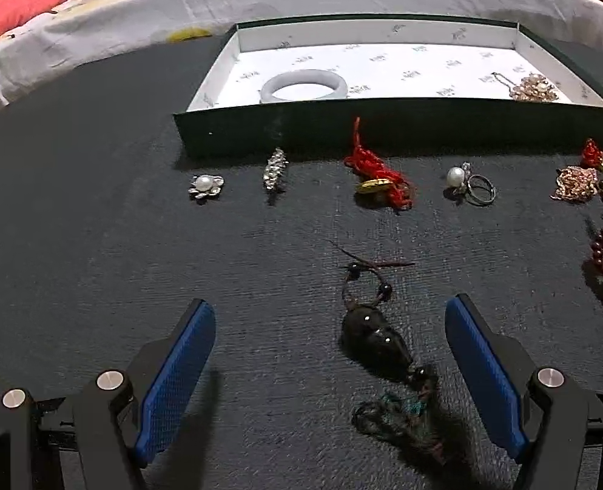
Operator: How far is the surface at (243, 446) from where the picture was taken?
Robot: 11.8 centimeters
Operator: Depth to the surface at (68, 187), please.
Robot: 23.4 centimeters
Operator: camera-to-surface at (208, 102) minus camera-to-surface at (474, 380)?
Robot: 17.9 centimeters
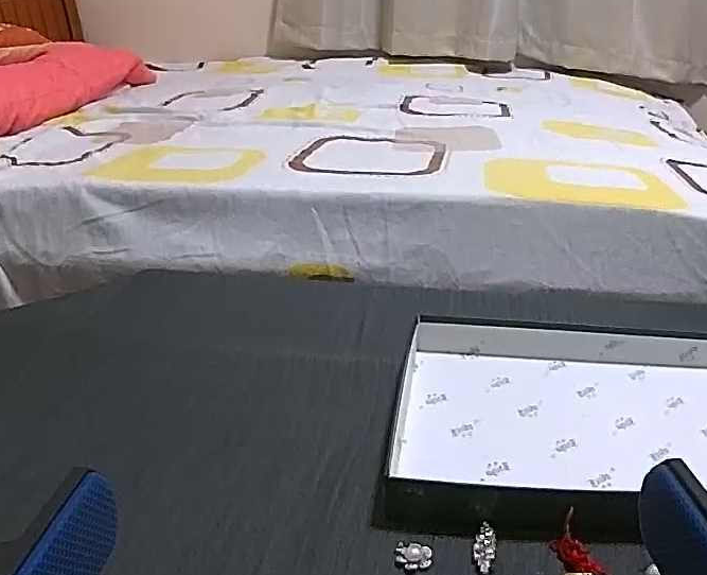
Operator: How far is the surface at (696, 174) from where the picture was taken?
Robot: 88.1 centimeters
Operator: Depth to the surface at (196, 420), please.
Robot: 48.2 centimeters
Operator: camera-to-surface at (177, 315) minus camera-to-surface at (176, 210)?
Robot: -15.1 centimeters
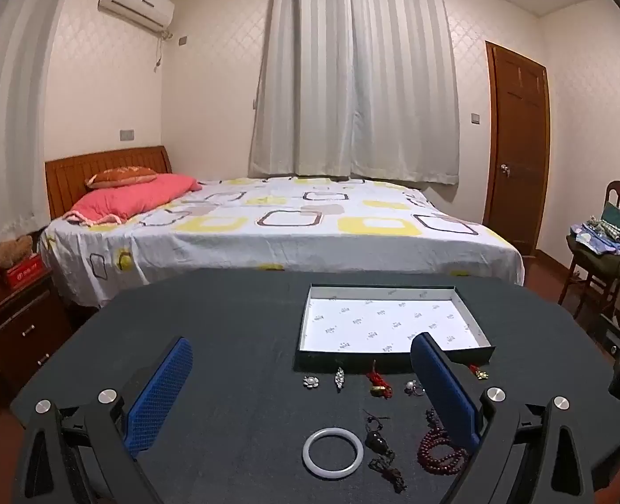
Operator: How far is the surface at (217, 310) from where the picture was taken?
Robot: 53.5 centimeters
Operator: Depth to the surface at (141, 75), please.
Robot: 155.2 centimeters
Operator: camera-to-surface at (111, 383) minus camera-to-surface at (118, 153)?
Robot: -116.3 centimeters
